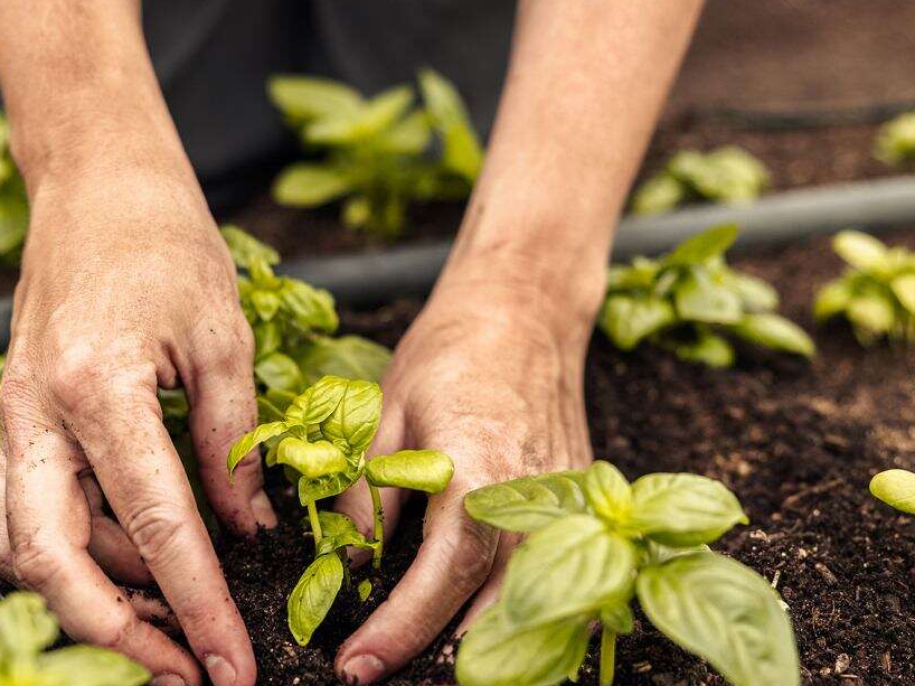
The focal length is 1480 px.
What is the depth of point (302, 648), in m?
0.49
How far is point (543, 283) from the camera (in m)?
0.57
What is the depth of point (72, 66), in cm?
54.7
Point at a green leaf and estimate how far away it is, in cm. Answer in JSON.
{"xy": [726, 623], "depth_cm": 40.6}
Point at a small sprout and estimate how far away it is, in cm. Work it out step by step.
Location: (615, 567)
Endpoints: (464, 509), (784, 605)
Size in the image = √((784 − 464)² + (605 − 509)²) = 334 px
True size ≈ 9.4 cm
Depth = focal length × true size / size in the image = 1480 × 9.4 / 334 = 41.7 cm
